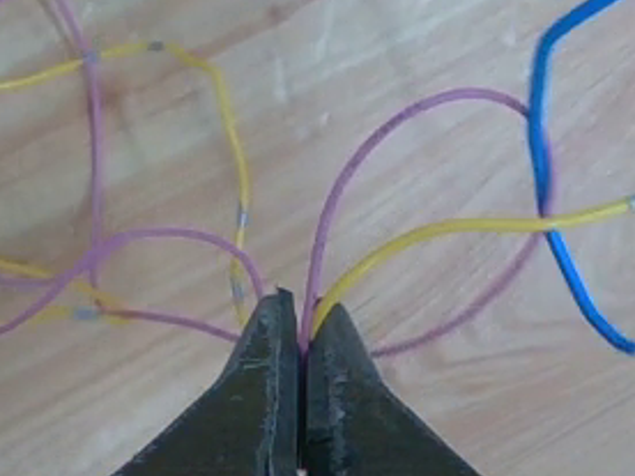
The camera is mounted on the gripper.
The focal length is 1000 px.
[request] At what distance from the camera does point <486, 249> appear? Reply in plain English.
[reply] Approximately 21.9 cm.
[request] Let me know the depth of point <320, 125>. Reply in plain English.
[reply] Approximately 20.5 cm.
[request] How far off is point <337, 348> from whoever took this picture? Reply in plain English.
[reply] I'd say 12.0 cm.
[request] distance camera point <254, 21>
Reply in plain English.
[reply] 19.7 cm from the camera.
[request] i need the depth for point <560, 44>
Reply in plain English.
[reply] It's 21.3 cm away.
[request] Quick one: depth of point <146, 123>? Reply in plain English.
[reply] 19.6 cm.
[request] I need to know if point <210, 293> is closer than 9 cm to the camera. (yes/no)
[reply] no
